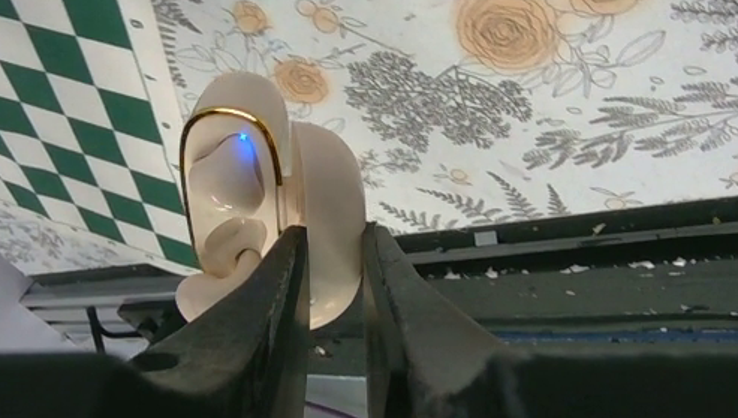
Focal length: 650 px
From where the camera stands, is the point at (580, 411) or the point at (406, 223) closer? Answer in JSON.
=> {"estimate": "point at (580, 411)"}
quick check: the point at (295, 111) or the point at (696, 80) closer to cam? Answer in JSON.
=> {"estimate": "point at (696, 80)"}
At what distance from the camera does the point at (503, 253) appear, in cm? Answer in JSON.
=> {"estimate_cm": 37.3}
